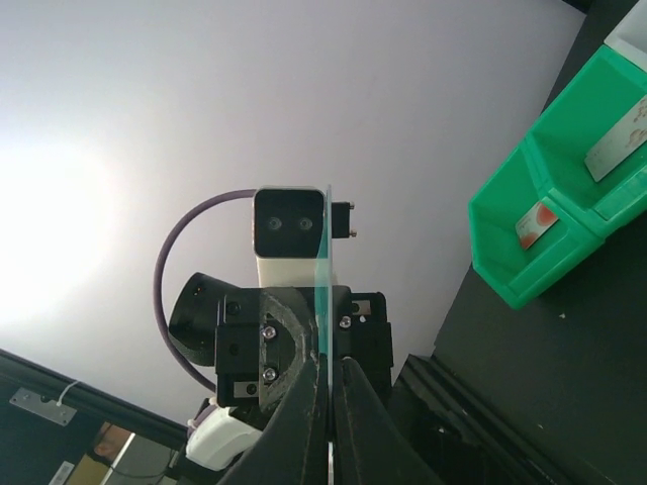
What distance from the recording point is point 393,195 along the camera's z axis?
27.76 inches

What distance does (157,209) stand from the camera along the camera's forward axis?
2.243 ft

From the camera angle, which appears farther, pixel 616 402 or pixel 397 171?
pixel 397 171

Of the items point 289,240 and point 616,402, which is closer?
point 289,240

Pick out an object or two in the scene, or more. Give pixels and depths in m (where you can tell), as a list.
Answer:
- card (326,263)
- green bin (565,192): 0.385 m

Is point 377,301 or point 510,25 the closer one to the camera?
point 377,301

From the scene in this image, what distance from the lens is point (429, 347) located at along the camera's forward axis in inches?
28.38

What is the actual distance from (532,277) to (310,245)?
0.304 meters

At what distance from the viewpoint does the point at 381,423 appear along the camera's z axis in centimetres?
6.2

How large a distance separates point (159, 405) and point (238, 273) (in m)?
0.277

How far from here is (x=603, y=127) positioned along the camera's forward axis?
0.462 meters

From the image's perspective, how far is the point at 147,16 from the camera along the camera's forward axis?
669mm

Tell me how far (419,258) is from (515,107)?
0.329 metres

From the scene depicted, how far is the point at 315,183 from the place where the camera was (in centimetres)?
69.7

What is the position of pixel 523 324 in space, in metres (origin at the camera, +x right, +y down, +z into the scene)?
(0.241, 0.096, 0.465)

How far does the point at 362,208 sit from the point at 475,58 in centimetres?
34.4

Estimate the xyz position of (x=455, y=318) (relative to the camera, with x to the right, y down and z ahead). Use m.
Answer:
(0.216, 0.120, 0.628)

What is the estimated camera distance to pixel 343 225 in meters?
0.239
